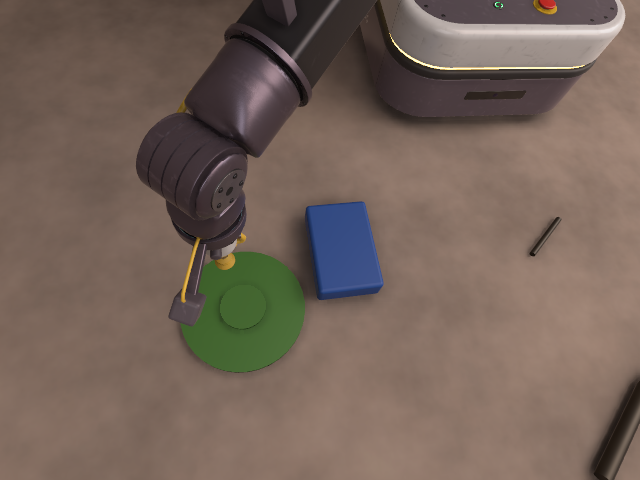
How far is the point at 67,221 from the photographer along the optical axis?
0.746m

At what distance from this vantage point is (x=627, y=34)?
3.843ft

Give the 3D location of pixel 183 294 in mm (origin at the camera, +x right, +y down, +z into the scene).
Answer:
(-115, 46, 329)

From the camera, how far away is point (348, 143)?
2.927 feet

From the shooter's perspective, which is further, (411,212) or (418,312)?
(411,212)

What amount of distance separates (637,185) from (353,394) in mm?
833

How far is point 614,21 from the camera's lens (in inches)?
30.20

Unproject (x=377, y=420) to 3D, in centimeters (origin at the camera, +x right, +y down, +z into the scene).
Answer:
(9.5, 29.8, 64.6)

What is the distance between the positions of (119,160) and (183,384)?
48.0cm

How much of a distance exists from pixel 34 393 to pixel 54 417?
52mm

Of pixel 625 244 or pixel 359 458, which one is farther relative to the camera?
pixel 625 244

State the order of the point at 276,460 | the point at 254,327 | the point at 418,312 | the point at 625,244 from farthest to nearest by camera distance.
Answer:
the point at 625,244, the point at 418,312, the point at 254,327, the point at 276,460

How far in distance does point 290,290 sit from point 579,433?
1.815 feet

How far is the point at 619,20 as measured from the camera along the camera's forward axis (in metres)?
0.772

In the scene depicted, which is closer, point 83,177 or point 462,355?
point 462,355

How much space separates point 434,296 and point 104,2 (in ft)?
3.614

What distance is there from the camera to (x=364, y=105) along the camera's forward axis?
3.108ft

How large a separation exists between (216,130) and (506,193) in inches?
29.95

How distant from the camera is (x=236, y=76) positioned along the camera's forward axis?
0.925 feet

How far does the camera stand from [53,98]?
869mm

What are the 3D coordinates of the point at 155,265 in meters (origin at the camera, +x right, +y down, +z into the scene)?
(-0.305, 0.047, 0.725)

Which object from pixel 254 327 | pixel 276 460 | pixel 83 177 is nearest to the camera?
pixel 276 460

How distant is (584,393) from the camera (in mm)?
697
